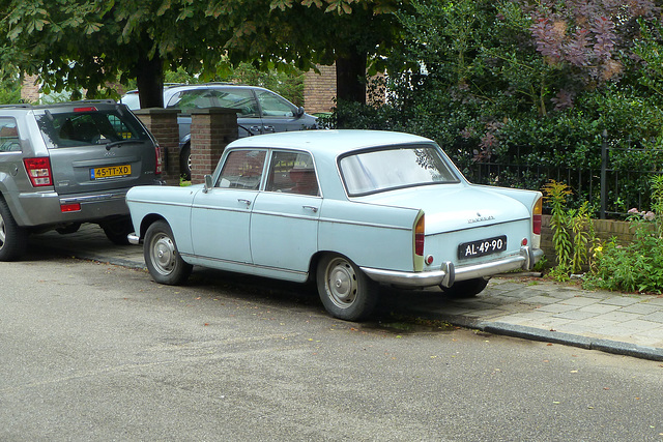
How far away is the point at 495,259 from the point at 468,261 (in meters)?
0.35

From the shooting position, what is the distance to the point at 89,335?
23.1 ft

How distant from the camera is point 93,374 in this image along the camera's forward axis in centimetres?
590

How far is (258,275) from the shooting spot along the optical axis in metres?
8.84

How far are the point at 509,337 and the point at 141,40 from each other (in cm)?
888

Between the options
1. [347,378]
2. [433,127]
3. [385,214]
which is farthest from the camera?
[433,127]

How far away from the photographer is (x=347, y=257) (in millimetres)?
7250

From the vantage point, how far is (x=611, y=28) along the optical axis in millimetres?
9336

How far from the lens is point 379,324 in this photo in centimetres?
746

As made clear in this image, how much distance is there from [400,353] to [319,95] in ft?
77.8

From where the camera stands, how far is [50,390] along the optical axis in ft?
18.2

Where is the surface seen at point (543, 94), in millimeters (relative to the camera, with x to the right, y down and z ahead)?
(2399, -1431, 9875)

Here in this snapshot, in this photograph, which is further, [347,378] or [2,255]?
[2,255]

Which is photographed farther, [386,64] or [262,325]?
[386,64]

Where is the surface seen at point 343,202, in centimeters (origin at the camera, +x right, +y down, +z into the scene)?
(10, -16, 734)

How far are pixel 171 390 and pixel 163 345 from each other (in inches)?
48.6

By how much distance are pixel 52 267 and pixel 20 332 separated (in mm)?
3604

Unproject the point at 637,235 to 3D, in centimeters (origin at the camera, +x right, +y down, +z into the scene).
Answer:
(302, 14, 859)

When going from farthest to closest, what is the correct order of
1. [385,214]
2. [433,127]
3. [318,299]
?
[433,127] → [318,299] → [385,214]

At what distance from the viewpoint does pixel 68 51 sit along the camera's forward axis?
1416 cm

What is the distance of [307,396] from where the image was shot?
538cm

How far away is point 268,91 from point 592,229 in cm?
1164
